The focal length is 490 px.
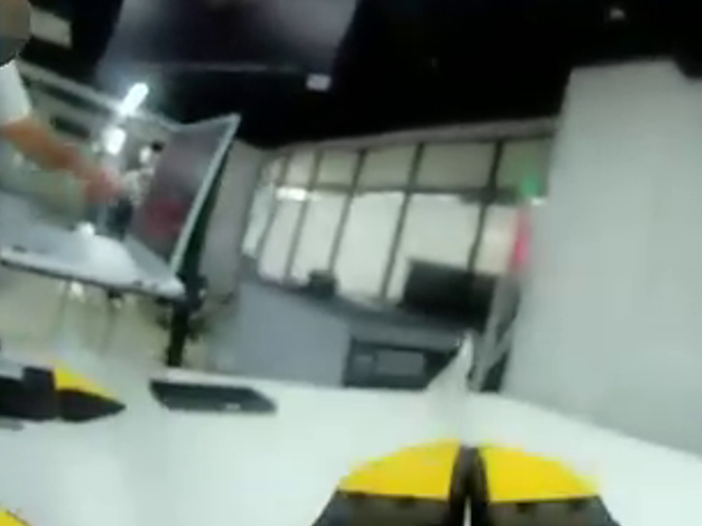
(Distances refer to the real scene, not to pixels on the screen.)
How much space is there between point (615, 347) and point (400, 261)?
7.957 feet

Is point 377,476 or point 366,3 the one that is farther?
point 366,3

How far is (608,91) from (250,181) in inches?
152.63

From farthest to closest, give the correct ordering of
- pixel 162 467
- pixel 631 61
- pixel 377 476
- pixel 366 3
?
pixel 631 61 > pixel 366 3 > pixel 162 467 > pixel 377 476

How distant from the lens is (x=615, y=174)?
8.202ft

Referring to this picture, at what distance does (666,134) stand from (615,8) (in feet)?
2.611

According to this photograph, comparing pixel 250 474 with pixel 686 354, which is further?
pixel 686 354

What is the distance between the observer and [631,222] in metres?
2.382

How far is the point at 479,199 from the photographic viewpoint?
4.068 m

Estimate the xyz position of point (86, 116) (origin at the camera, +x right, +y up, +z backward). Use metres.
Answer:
(-2.769, 1.377, -4.339)

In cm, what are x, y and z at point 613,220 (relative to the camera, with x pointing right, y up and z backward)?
(145.6, 22.5, -246.3)

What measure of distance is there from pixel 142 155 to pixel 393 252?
2.797m

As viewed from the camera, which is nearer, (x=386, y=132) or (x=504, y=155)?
(x=504, y=155)

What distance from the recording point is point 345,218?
5.116m

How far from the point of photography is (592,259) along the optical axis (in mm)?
2515

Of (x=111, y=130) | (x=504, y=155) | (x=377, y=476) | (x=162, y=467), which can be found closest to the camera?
(x=377, y=476)

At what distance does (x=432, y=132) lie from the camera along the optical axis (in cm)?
450.5

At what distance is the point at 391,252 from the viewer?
4.612 m

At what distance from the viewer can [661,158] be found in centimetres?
230.8

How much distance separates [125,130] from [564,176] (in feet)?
13.751

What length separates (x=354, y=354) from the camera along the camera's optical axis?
7.695 ft

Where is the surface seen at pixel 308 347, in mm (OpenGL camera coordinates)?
(-222, -424, -2458)

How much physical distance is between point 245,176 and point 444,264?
2499 mm
